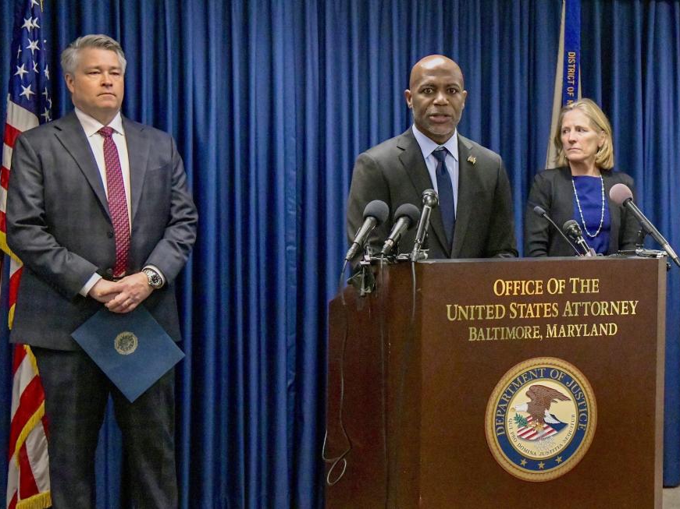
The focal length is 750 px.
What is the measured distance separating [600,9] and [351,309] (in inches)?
109

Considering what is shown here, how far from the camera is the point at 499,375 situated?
1749 millimetres

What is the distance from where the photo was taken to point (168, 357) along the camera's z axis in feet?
8.82

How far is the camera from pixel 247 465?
3518 millimetres

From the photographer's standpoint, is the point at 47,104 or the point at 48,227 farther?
the point at 47,104

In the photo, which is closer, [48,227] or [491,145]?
[48,227]

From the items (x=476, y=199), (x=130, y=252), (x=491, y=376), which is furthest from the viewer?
(x=130, y=252)

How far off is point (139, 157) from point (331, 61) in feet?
4.13

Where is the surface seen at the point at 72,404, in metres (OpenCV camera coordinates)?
(-0.93, 0.52, 2.59)

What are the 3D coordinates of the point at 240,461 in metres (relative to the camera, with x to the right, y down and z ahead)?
(-0.47, 0.97, 3.49)

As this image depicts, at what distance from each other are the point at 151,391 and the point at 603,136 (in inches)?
89.4

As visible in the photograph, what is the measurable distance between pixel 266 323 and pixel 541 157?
167 centimetres

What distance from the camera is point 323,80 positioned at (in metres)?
3.67

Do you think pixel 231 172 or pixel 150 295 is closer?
pixel 150 295

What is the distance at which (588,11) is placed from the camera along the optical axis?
402cm

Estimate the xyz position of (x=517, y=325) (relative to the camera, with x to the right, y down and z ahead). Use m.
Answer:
(0.41, 0.17, 1.76)

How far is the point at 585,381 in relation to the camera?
1.80 m

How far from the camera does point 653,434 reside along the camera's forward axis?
1.87 m

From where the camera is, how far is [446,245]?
7.16ft

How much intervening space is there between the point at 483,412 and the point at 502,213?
0.81m

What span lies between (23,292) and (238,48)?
5.09ft

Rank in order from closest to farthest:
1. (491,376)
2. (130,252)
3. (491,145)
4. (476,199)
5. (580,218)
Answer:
(491,376)
(476,199)
(130,252)
(580,218)
(491,145)

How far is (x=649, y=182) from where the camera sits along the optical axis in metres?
4.05
